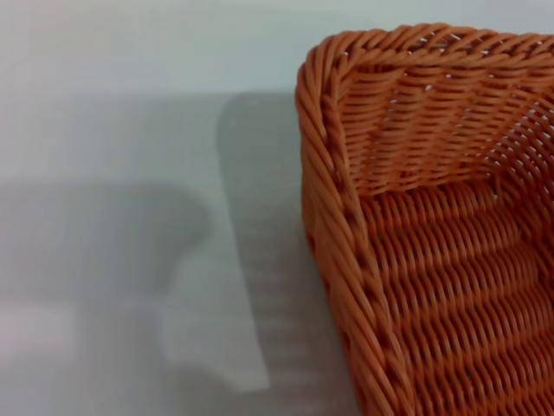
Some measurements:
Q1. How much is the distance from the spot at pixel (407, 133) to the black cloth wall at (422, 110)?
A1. Can't see any black cloth wall

Q2. what is distance of the spot at pixel (107, 370) to the camera
A2. 217 mm

Q3. Point to an orange basket.
A3. (325, 147)

